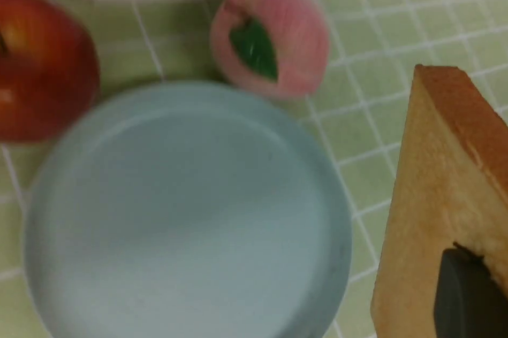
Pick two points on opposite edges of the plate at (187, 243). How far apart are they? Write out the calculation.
Physical size ~ 19.4 cm
Opposite edges: (27, 215), (350, 215)
Size in the image = 350 - 27 = 323 px
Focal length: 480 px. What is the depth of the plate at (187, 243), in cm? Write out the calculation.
Depth = focal length * physical size / size in the image = 480 * 19.4 / 323 = 28.8 cm
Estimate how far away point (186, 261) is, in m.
0.280
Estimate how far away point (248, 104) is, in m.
0.315
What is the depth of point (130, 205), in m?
0.276
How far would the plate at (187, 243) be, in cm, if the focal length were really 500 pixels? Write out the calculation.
Depth = focal length * physical size / size in the image = 500 * 19.4 / 323 = 30.0 cm
